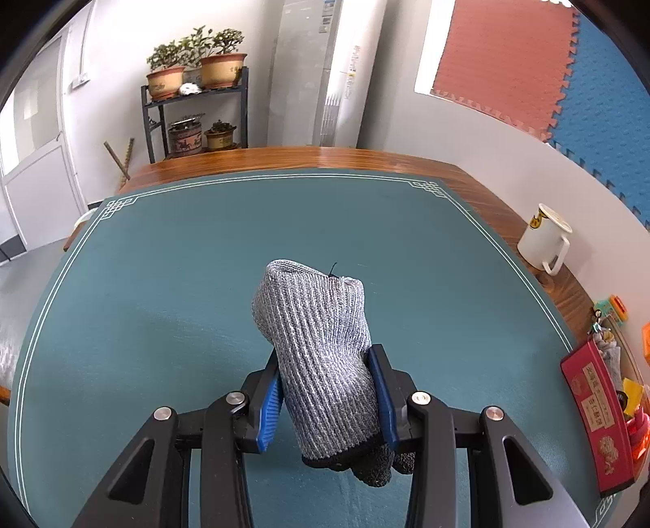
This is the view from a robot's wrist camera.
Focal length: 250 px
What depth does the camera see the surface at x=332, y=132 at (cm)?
Approx. 109.5 cm
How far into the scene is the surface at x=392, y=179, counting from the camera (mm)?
Approx. 478 mm
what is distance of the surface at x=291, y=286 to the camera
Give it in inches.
Approx. 4.0 in
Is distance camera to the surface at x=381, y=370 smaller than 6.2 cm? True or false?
False
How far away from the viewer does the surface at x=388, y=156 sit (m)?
Approx. 0.617 m
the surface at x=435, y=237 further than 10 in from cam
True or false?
True
